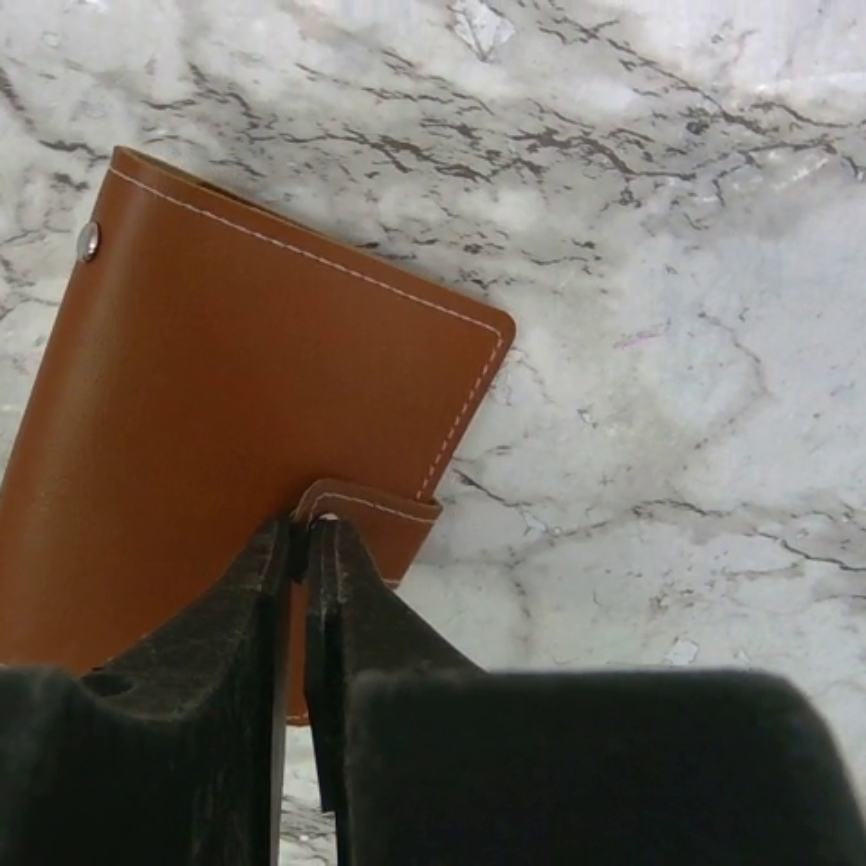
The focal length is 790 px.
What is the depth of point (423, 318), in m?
0.14
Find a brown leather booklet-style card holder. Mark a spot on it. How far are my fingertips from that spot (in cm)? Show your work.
Where the fingertips would meet: at (307, 535), depth ≈ 14.9 cm
Brown leather booklet-style card holder: at (266, 374), depth ≈ 14.1 cm
Ahead = object depth − fingertip depth = 14.1 − 14.9 = -0.8 cm
Right of the fingertips ≈ -0.7 cm
Down from the fingertips ≈ -3.0 cm
Distance = √(ahead² + right² + down²) = √((-0.8)² + (-0.7)² + (-3.0)²) = 3.2 cm
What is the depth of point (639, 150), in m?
0.14
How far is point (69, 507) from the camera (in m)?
0.14
